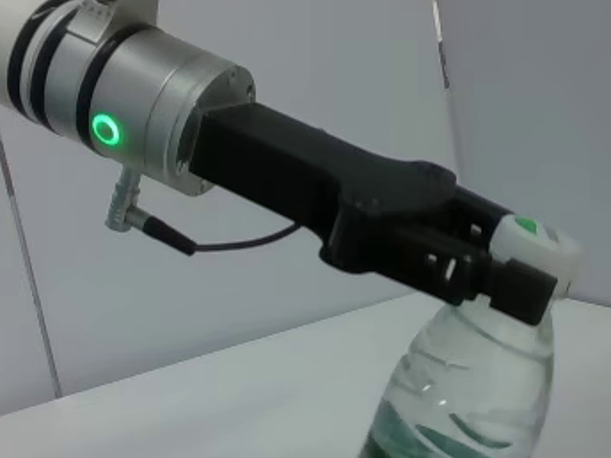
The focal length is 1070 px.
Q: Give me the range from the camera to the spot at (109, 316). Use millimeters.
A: 890mm
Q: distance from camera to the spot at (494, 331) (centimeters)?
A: 37.1cm
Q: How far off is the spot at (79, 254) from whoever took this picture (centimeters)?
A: 87.3cm
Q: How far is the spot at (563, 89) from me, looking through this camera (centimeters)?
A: 82.6cm
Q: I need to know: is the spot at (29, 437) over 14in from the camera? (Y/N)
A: Y
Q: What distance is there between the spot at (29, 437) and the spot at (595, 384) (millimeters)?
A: 403mm
